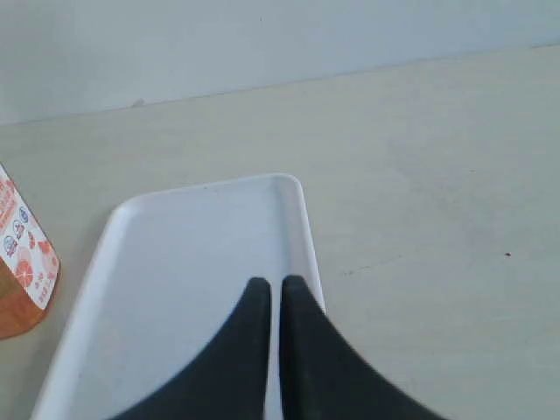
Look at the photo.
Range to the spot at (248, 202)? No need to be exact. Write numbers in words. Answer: Forty-five centimetres.
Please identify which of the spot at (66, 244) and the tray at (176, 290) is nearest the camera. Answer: The tray at (176, 290).
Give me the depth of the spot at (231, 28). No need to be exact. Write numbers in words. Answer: Sixty-three centimetres.
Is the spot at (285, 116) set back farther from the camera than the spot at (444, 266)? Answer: Yes.
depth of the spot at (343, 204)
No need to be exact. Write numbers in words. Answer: Forty-two centimetres.
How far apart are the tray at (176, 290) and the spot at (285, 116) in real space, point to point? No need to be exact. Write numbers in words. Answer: Thirty-one centimetres.
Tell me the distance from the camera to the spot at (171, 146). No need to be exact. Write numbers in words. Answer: Fifty-seven centimetres.
